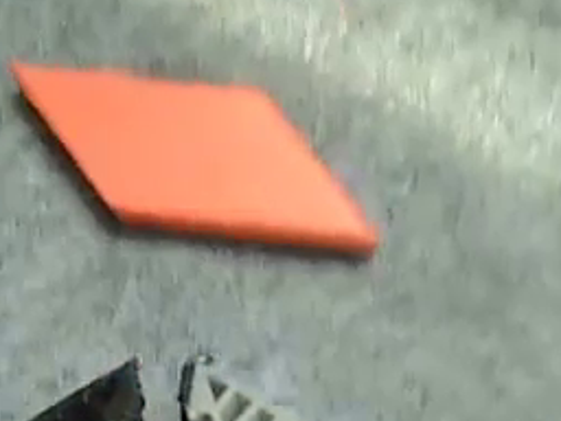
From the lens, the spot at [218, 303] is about 18 cm away.
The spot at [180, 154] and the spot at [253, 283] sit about 3 cm from each other.
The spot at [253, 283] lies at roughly 18 cm from the camera.
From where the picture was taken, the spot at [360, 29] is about 18 cm away.
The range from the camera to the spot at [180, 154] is 18 cm.
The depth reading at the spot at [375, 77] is 18 cm.
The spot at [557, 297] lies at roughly 18 cm from the camera.
